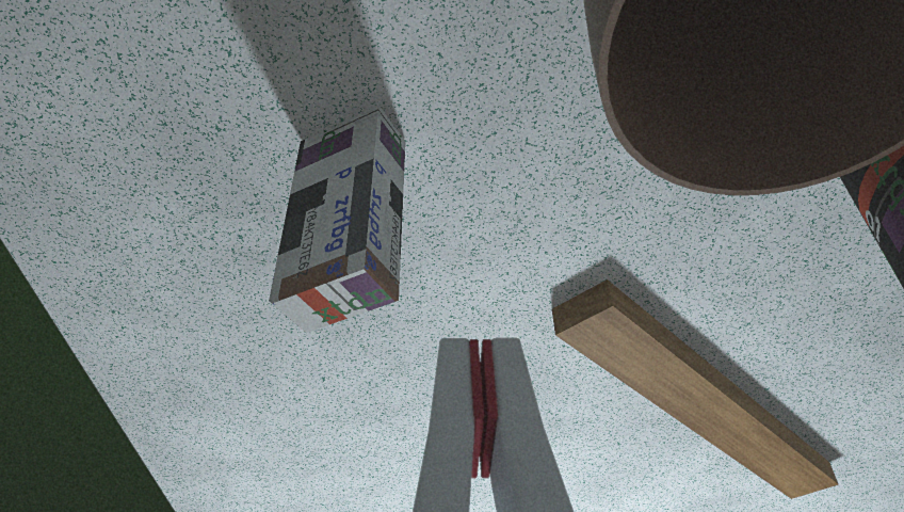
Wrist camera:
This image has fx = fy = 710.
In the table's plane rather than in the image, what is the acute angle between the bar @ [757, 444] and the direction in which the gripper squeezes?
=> 45 degrees
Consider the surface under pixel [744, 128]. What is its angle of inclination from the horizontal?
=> 86 degrees
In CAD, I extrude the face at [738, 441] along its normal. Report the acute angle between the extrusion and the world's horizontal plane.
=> 90 degrees
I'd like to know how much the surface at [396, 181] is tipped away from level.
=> 90 degrees
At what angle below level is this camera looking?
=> 42 degrees
